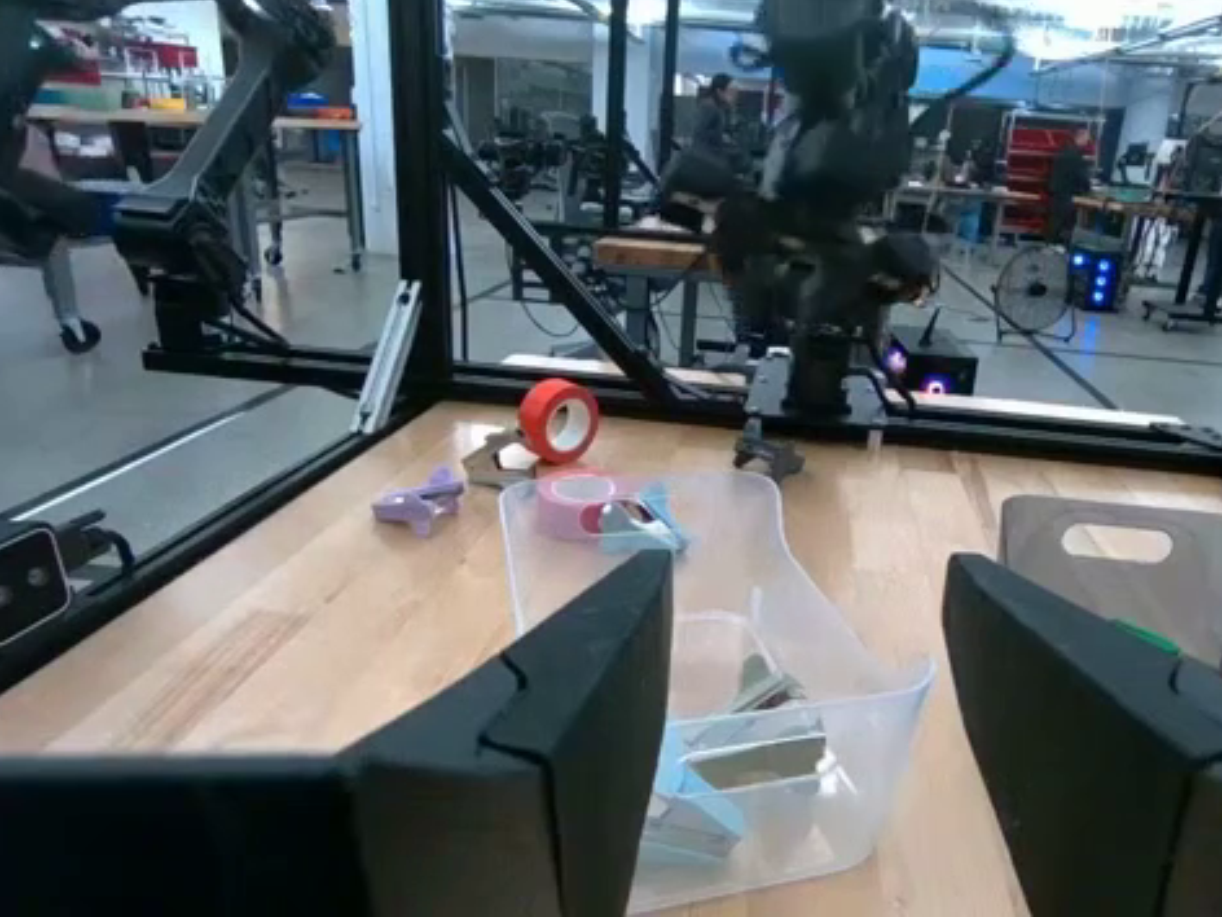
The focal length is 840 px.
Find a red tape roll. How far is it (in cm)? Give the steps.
Position in the image: (563, 407)
Edge pixels: (538, 457), (575, 383)
Apparent size = sqrt((575 - 538)^2 + (457 - 383)^2) = 83 px
Real size: about 6.3 cm
Distance from the camera = focal length * real size / apparent size = 840 * 6.3 / 83 = 63.8 cm
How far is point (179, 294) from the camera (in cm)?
80.1
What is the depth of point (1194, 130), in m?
4.604
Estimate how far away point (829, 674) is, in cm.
36.2
